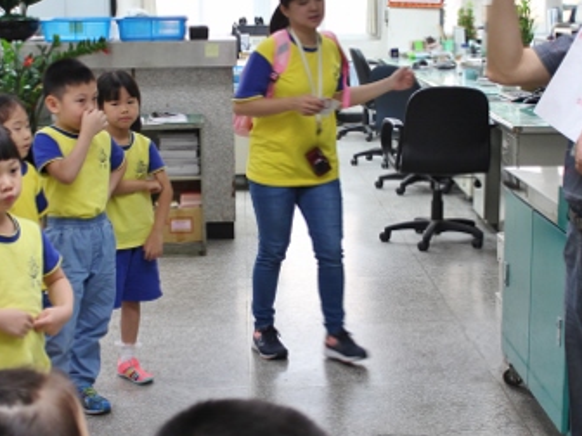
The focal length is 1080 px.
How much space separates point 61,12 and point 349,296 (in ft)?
22.2

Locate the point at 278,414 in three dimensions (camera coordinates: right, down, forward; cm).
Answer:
(-1, 22, 119)

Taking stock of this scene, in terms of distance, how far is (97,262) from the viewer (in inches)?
138

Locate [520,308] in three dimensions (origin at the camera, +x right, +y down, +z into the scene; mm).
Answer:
(788, 312, 3738)

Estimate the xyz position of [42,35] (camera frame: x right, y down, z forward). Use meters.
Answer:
(-1.42, -1.05, 6.09)

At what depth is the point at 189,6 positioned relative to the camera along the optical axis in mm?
13327

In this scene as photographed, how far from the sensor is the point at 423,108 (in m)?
6.04

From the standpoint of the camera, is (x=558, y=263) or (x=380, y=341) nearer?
(x=558, y=263)

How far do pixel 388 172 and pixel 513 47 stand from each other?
660cm

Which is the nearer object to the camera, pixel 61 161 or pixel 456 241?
pixel 61 161

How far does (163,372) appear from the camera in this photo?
4114 millimetres

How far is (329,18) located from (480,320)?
924 cm

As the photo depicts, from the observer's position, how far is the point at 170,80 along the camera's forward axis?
20.6 feet

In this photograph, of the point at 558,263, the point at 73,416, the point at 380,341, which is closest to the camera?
the point at 73,416

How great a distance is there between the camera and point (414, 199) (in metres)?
7.70

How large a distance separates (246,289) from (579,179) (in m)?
3.22

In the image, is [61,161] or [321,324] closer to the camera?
[61,161]

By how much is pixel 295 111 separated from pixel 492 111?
2.80 m

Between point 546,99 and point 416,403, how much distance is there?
1736 mm

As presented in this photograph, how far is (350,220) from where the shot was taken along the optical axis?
7020 millimetres

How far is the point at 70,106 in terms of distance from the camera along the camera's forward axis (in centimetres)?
345

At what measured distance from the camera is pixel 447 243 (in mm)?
6382

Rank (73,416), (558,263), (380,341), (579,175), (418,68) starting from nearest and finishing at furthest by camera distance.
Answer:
(73,416)
(579,175)
(558,263)
(380,341)
(418,68)
